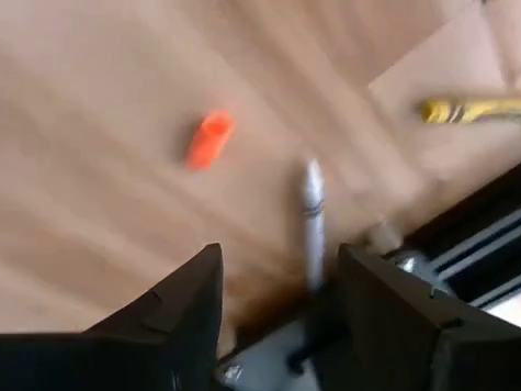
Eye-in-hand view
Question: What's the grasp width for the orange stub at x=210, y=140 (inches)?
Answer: 0.5 inches.

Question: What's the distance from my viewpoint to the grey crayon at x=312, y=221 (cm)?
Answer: 16.8 centimetres.

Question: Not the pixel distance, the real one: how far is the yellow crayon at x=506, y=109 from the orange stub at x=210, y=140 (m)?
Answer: 0.123 metres.

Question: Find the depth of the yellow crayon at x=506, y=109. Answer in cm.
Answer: 14.7 centimetres.

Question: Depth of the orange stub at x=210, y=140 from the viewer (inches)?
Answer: 5.3 inches.

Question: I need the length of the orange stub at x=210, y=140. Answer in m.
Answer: 0.027 metres.

